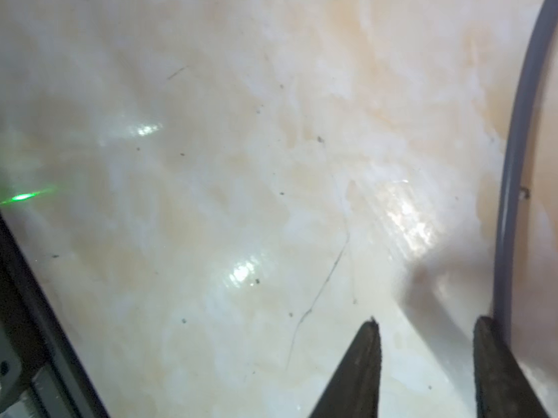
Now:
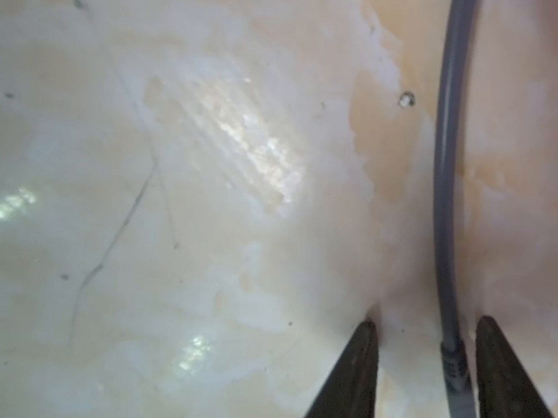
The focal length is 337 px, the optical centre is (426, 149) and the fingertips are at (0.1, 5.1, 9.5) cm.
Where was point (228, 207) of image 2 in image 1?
[389, 275]
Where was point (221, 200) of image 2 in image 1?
[384, 269]
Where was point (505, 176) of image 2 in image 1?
out of view
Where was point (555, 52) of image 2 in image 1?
out of view
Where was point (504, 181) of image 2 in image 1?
out of view
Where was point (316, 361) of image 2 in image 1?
out of view
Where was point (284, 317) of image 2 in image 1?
[425, 380]
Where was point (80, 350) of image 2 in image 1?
[292, 373]
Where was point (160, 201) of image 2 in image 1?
[348, 266]
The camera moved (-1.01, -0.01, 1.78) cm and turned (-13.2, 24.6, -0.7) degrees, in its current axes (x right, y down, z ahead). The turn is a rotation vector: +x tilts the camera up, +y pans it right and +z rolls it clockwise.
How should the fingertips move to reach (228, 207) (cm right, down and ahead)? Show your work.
Match in image 1: (389, 275)
Lens distortion: small
Without the rotation = (389, 275) rotated by (13.2, -24.6, 0.7) degrees = (231, 202)
Disparity in y = 202 - 207 = -5 px, too small to triangulate
Depth by eye ≈ 8.0 cm
Right of the camera = (x - centre x) * depth / focal length = (228 - 426) * 8.0 / 337 = -4.7 cm
Down from the camera = (y - centre y) * depth / focal length = (207 - 149) * 8.0 / 337 = 1.4 cm
Offset = (right, down, depth) - fingertips = (-4.7, 1.4, 8.0) - (0.1, 5.1, 9.5) = (-4.8, -3.7, -1.5) cm
Would the fingertips close on that exact spot? no
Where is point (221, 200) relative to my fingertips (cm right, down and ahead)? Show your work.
Match in image 1: (384, 269)
Lens distortion: small
Without the rotation = (384, 269) rotated by (13.2, -24.6, 0.7) degrees = (224, 196)
Disparity in y = 196 - 200 = -4 px, too small to triangulate
Depth by eye ≈ 7.9 cm
Right of the camera = (x - centre x) * depth / focal length = (221 - 426) * 7.9 / 337 = -4.8 cm
Down from the camera = (y - centre y) * depth / focal length = (200 - 149) * 7.9 / 337 = 1.2 cm
Offset = (right, down, depth) - fingertips = (-4.8, 1.2, 7.9) - (0.1, 5.1, 9.5) = (-4.9, -3.9, -1.6) cm
Would the fingertips close on that exact spot? no
